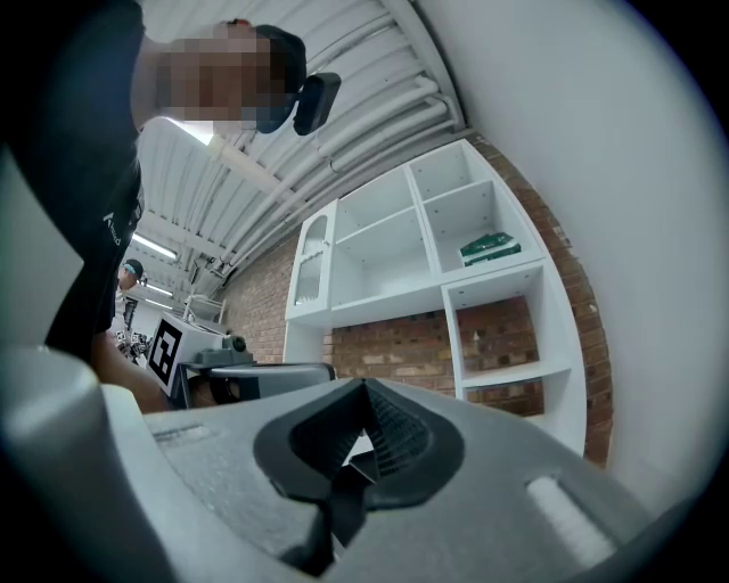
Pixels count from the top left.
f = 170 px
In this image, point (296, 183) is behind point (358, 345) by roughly 31.4 inches.
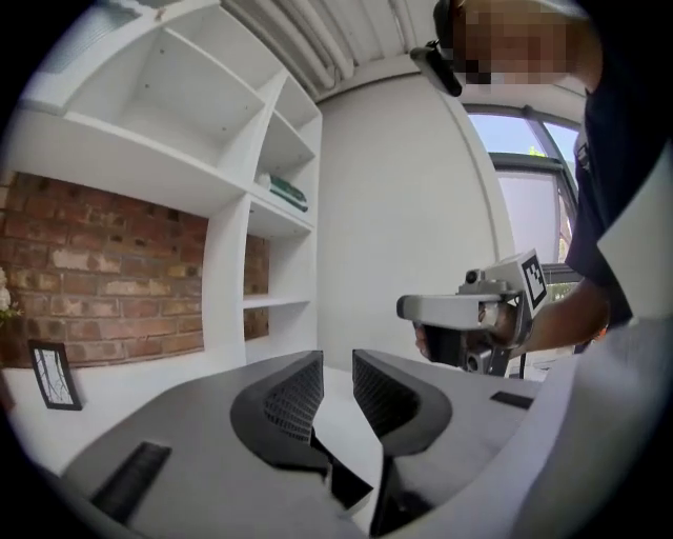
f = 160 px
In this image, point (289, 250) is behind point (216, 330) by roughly 10.4 inches.
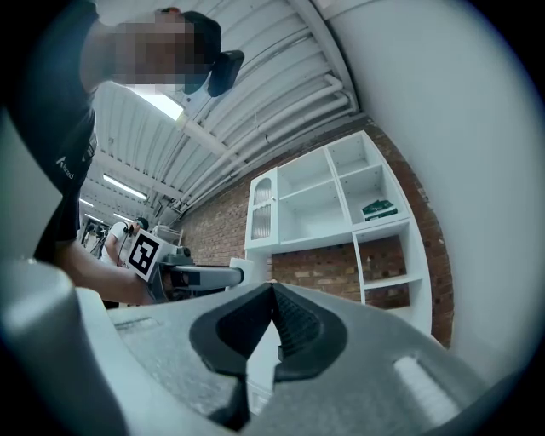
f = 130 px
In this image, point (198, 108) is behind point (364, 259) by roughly 23.7 inches.
